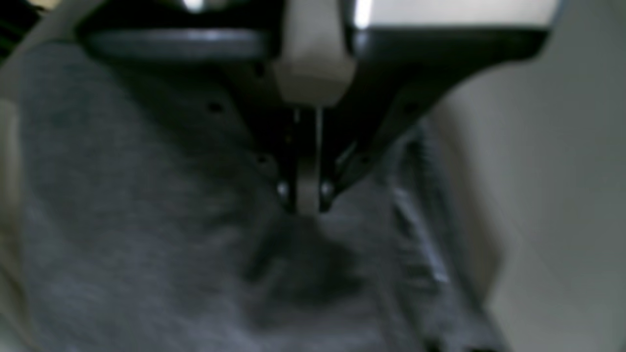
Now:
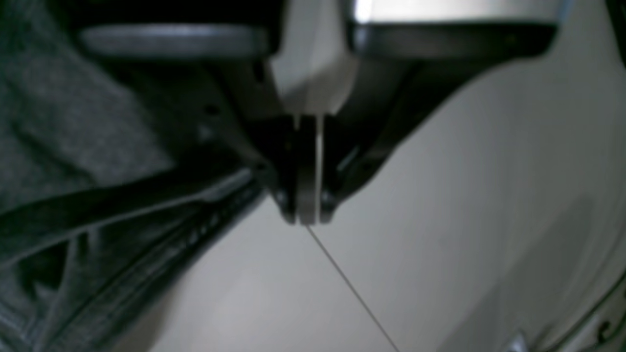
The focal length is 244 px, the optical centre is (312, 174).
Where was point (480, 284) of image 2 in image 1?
out of view
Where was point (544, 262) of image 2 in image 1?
out of view
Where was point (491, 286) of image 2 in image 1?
out of view
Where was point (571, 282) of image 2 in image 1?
out of view
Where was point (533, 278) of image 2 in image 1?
out of view
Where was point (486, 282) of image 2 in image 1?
out of view
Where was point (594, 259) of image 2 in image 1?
out of view
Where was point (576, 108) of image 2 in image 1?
out of view
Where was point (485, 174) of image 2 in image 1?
out of view
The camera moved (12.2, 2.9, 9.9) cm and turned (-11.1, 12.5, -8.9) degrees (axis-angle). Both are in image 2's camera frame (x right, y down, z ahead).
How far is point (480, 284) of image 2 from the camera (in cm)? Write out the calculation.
In image 1: out of view, so can't triangulate
Depth ≈ 23.2 cm
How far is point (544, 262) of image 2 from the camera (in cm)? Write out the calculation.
In image 1: out of view, so can't triangulate
Depth ≈ 26.5 cm
